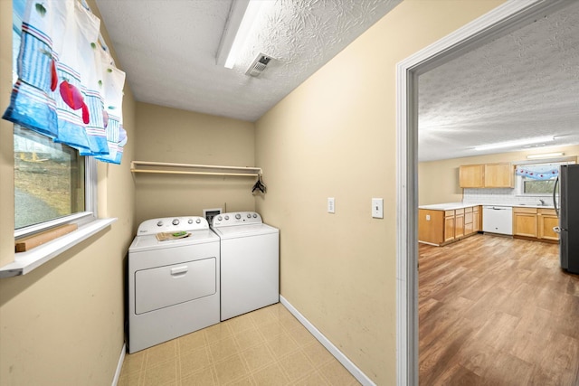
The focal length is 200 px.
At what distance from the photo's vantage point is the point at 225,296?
2.06 meters

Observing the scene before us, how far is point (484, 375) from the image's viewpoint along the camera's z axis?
146 centimetres

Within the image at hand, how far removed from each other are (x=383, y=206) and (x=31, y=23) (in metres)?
1.52

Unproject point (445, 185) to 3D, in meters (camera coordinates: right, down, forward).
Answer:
(5.12, -0.24, 6.60)

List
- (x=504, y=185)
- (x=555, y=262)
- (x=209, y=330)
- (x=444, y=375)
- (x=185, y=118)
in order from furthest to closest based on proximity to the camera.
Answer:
(x=504, y=185), (x=555, y=262), (x=185, y=118), (x=209, y=330), (x=444, y=375)

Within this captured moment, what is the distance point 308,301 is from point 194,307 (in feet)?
3.54

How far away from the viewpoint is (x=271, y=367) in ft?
4.99

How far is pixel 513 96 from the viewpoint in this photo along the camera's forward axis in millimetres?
2154

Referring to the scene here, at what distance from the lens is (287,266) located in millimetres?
2277

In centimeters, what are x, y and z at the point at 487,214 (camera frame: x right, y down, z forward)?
(559, 61, 568)

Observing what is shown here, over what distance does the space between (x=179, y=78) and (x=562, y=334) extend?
423 centimetres

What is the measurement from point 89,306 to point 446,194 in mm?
8342

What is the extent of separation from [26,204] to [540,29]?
270 centimetres

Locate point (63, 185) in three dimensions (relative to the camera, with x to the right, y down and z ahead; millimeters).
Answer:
(-1046, -34, 932)

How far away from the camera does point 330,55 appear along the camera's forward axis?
157 centimetres

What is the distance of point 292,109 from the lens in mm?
2137

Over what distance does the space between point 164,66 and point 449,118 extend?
3515 mm

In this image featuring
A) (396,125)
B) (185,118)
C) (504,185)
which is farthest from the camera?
(504,185)

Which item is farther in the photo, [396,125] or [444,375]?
[444,375]

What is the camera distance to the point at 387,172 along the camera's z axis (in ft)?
4.05

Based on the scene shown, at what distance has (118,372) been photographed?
1427mm

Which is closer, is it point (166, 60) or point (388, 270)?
point (388, 270)

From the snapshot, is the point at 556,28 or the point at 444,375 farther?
the point at 444,375
